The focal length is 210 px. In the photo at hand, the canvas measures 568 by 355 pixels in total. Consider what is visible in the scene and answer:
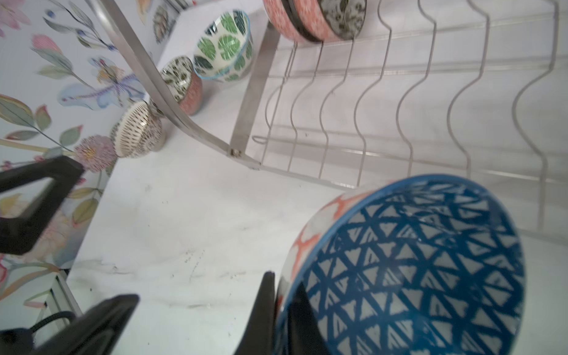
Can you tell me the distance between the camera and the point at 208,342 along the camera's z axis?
27.5cm

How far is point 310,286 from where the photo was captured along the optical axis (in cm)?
10.3

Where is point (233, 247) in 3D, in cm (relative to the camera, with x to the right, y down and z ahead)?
(-7.1, 9.0, 29.0)

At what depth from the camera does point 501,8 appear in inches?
7.76

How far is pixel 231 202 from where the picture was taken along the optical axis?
0.311m

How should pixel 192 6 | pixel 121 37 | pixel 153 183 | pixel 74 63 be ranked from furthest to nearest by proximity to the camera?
1. pixel 192 6
2. pixel 74 63
3. pixel 153 183
4. pixel 121 37

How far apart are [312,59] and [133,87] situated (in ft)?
1.735

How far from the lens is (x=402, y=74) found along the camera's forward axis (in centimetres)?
22.6

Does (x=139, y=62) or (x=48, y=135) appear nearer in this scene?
(x=139, y=62)

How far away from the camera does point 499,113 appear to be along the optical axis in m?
0.183

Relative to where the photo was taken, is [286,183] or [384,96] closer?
[384,96]

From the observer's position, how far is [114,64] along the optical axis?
0.499m

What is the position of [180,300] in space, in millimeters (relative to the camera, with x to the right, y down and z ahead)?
(-155, 171, 311)

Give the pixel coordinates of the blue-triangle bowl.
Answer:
[406,272]

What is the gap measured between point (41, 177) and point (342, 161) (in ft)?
0.789

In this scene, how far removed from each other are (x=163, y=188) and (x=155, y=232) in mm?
77

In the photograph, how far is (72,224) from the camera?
0.508 metres

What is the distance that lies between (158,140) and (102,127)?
0.816 feet
